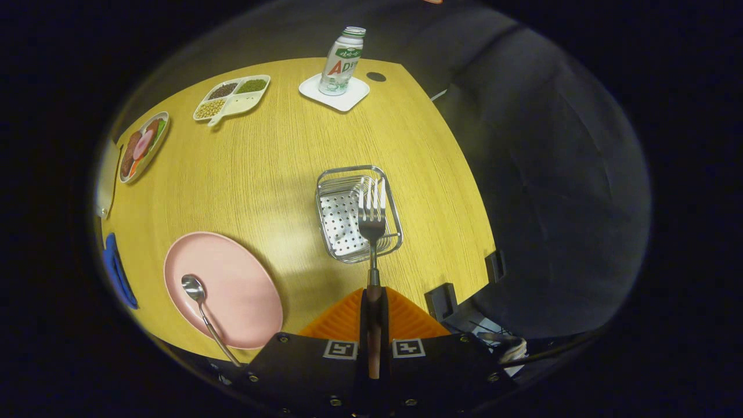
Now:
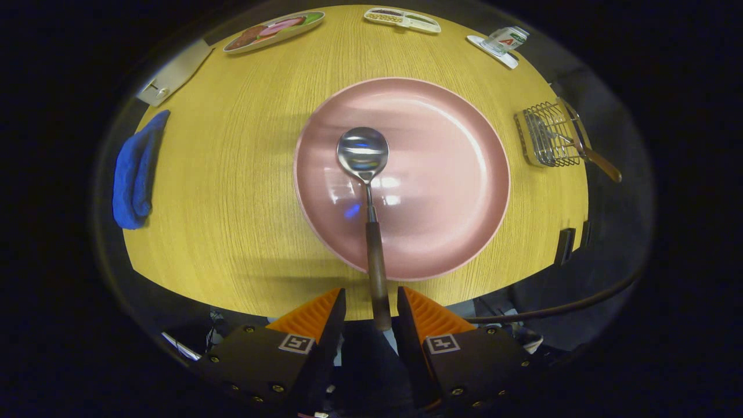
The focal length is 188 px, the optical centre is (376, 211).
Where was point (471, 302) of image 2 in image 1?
hidden
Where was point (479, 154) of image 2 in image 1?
[250, 271]
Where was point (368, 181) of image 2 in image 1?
[199, 300]
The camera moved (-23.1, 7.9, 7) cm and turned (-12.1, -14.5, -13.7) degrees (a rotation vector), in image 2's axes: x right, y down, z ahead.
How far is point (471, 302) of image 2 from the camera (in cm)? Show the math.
Same point in image 1: hidden, so can't triangulate
Estimated depth ≈ 126.9 cm
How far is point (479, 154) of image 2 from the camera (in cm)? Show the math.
Same point in image 1: (250, 271)
Lens distortion: too large to triangulate
Estimated depth ≈ 17.0 cm
